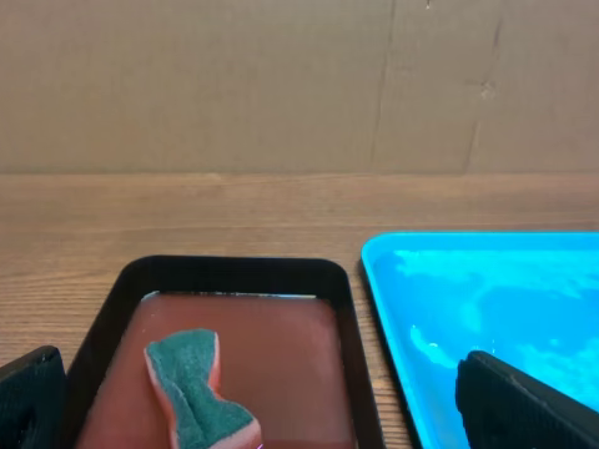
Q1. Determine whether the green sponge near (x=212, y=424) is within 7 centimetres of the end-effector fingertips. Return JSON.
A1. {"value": false}

